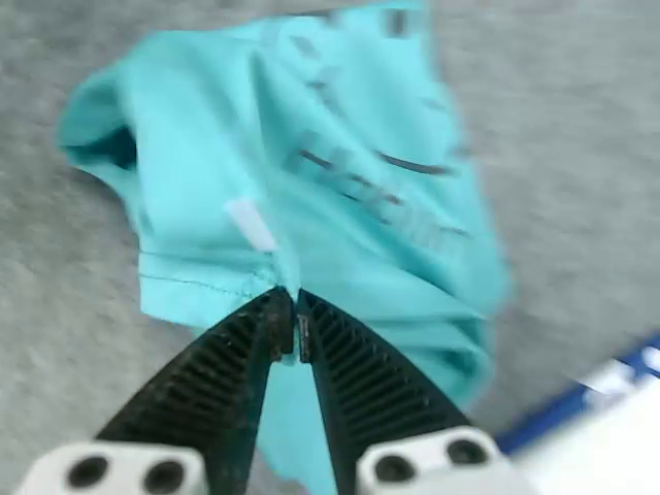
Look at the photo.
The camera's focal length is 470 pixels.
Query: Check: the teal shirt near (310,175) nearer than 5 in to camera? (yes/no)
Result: No.
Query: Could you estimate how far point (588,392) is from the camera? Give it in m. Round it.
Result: From the lens, point (588,392) is about 0.24 m away.
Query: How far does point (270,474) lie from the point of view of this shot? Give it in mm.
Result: In this image, the depth of point (270,474) is roughly 223 mm.
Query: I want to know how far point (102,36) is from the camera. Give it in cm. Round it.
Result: The camera sees point (102,36) at a depth of 17 cm.
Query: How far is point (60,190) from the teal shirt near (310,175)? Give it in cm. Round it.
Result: The distance from point (60,190) to the teal shirt near (310,175) is 10 cm.
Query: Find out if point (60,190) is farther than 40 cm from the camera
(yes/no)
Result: No.
